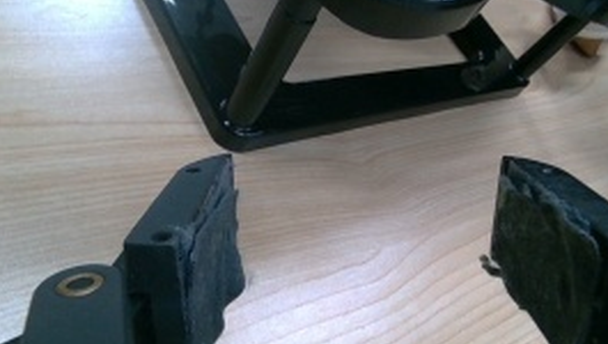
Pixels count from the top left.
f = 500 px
- Work out which of pixel (258, 214) and pixel (439, 219) is closer to the camera.
- pixel (258, 214)
- Camera-to-pixel (102, 19) range in centimetres? Roughly is fine. Write numbers in words.
- twenty-four centimetres
- distance pixel (448, 308) and pixel (505, 124)
I need it in centimetres. Roughly is fine. Write numbers in words.
- seventeen centimetres
- What's the camera depth reading for pixel (448, 308) in centimetres? Roughly is fine. Write numbers in words.
- twenty-four centimetres
- pixel (505, 124) vs pixel (604, 136), which is further away
- pixel (604, 136)
- How far is pixel (425, 83) from where the picture was taken in centimetres? Roughly is fine. Write numbers in words.
- thirty-two centimetres
